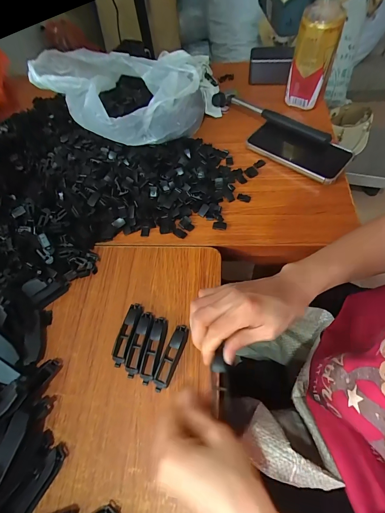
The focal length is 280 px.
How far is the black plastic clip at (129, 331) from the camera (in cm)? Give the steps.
Edge pixels: (137, 303), (114, 365)
Physical size ~ 8.2 cm
Apparent size = sqrt((137 - 114)**2 + (365 - 303)**2) = 66 px
Depth = focal length * physical size / apparent size = 280 * 8.2 / 66 = 34.8 cm
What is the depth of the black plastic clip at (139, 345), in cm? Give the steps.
Edge pixels: (147, 312), (129, 377)
Physical size ~ 8.3 cm
Apparent size = sqrt((147 - 129)**2 + (377 - 312)**2) = 67 px
Depth = focal length * physical size / apparent size = 280 * 8.3 / 67 = 34.7 cm
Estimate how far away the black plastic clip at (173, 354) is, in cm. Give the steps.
Edge pixels: (184, 325), (157, 391)
Physical size ~ 8.5 cm
Apparent size = sqrt((184 - 157)**2 + (391 - 325)**2) = 71 px
Depth = focal length * physical size / apparent size = 280 * 8.5 / 71 = 33.5 cm
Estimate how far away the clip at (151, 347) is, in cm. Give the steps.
Edge pixels: (162, 318), (144, 383)
Physical size ~ 8.3 cm
Apparent size = sqrt((162 - 144)**2 + (383 - 318)**2) = 67 px
Depth = focal length * physical size / apparent size = 280 * 8.3 / 67 = 34.7 cm
